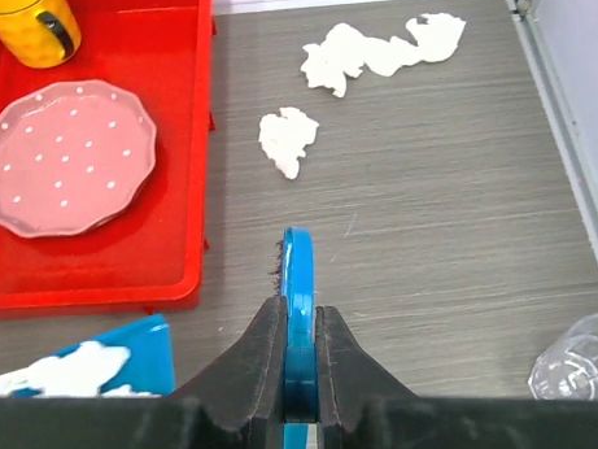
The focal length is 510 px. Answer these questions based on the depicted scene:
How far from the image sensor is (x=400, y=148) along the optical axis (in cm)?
55.6

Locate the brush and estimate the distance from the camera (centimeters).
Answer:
[297, 266], 12.8 centimeters

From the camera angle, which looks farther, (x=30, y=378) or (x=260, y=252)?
(x=260, y=252)

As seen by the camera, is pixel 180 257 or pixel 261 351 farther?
pixel 180 257

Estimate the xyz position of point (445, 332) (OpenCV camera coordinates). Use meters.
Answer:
(0.136, 0.100, 0.463)

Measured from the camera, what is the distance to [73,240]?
519 millimetres

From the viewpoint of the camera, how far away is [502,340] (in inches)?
18.00

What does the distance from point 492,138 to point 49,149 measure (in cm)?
48.2

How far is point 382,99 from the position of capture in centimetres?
58.7

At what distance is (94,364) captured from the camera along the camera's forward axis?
333 millimetres

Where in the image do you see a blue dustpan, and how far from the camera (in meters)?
(140,338), 0.342 meters

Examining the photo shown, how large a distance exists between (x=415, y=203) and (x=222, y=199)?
201mm

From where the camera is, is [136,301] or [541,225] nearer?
[136,301]

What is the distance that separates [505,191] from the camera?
1.727 ft

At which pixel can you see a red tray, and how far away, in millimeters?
(152, 33), 641 millimeters

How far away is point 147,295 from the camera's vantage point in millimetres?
408

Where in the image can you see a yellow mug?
(22, 13)

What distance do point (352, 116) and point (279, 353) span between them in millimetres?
502

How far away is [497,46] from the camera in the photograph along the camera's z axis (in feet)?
2.02

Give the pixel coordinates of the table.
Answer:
(439, 240)

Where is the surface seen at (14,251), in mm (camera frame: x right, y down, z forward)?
(-288, 27, 517)

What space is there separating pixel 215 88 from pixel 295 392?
1.789 feet

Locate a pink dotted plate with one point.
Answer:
(62, 158)
